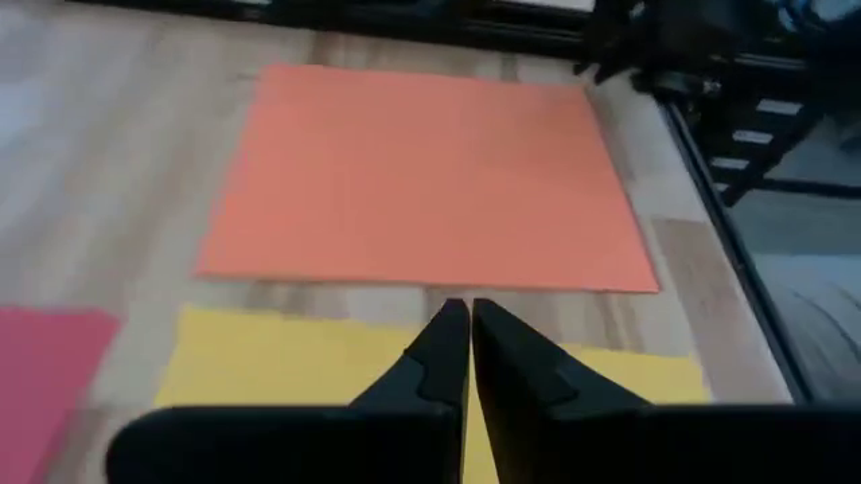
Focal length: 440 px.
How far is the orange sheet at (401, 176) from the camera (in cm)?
34.7
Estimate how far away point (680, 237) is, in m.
0.332
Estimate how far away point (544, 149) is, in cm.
37.4
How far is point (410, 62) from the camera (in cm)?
43.0
